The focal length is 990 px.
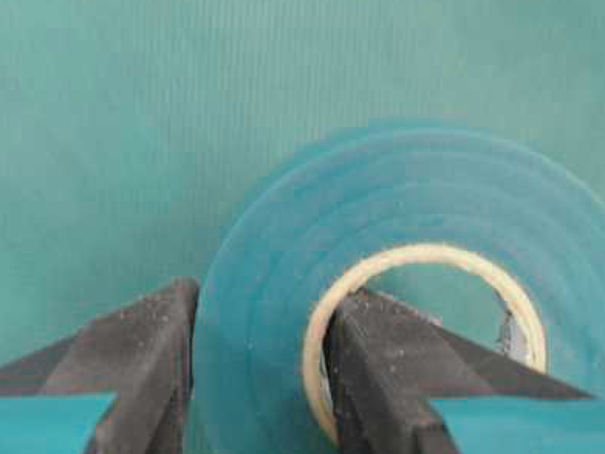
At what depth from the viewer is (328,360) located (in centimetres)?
14.6

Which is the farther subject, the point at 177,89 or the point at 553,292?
the point at 177,89

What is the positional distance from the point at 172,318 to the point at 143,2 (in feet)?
0.283

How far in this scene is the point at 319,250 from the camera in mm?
142

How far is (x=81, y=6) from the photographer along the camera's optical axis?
0.652ft

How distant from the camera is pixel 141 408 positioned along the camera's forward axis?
114 millimetres

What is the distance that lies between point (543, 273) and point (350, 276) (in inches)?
1.07

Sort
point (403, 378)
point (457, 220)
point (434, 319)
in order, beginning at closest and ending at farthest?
point (403, 378) < point (457, 220) < point (434, 319)

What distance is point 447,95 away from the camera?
0.668 feet

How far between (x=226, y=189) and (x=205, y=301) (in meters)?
0.062

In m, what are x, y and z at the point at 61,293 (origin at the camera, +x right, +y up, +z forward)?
(-0.050, -0.014, 0.202)

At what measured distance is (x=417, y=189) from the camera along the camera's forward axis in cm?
14.1

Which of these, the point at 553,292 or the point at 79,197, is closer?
the point at 553,292

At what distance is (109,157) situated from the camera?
0.201 m

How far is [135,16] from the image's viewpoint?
0.199 m

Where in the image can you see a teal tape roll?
(432,192)

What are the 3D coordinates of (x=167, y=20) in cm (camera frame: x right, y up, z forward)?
(-2.7, 4.2, 20.0)

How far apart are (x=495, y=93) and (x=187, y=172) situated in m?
0.064
